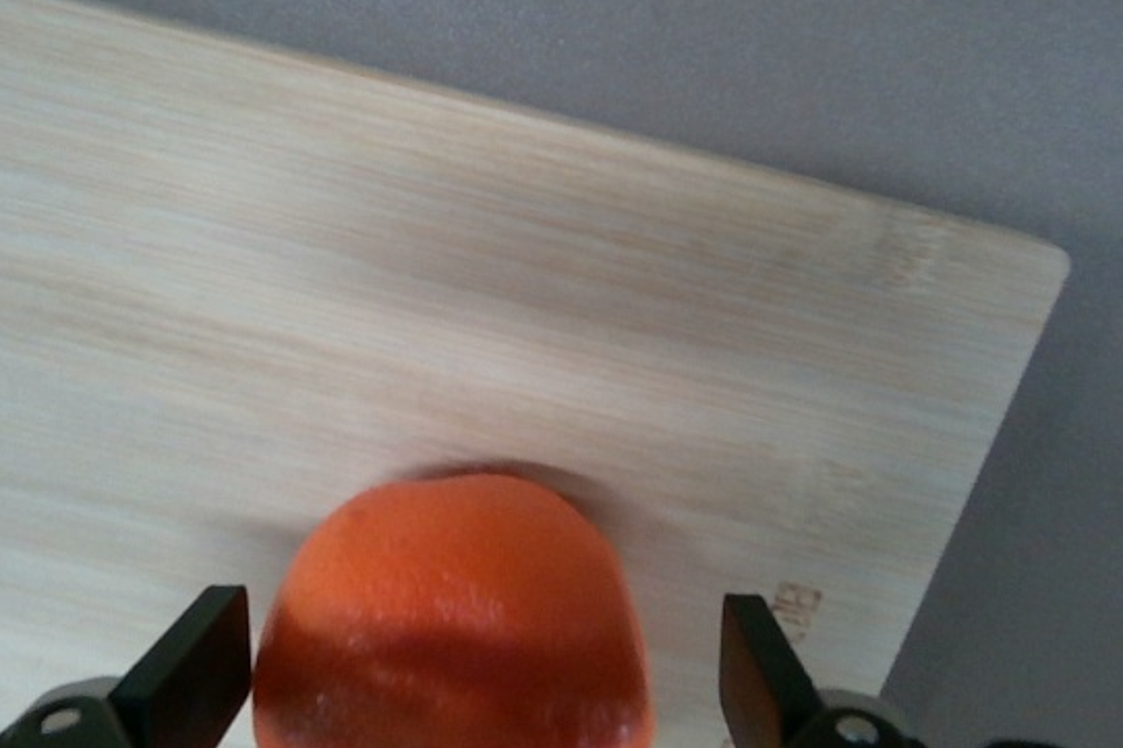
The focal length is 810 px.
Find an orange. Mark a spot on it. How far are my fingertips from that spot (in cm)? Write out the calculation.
Where the fingertips would meet: pixel (486, 637), depth ≈ 16.4 cm
Orange: pixel (448, 597), depth ≈ 13.3 cm
Ahead = object depth - fingertip depth = 13.3 - 16.4 = -3.1 cm
Right of the fingertips ≈ -0.4 cm
Down from the fingertips ≈ -1.8 cm
Distance = √(ahead² + right² + down²) = √((-3.1)² + (-0.4)² + (-1.8)²) = 3.6 cm
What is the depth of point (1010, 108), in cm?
16.1
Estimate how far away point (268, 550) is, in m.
0.18
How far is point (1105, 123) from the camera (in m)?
0.16
